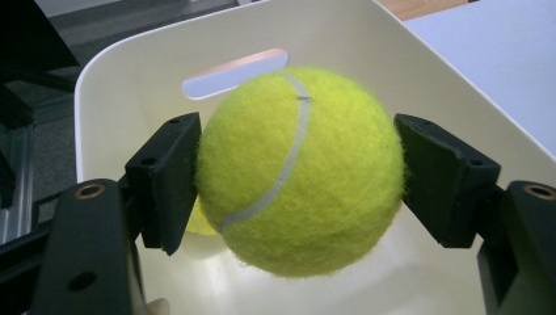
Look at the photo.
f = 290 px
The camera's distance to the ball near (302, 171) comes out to 77 mm.
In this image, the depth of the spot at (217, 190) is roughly 89 mm.
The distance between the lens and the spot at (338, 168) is 78 mm.
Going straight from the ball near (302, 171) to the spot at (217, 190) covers 29 mm.
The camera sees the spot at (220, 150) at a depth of 88 mm.
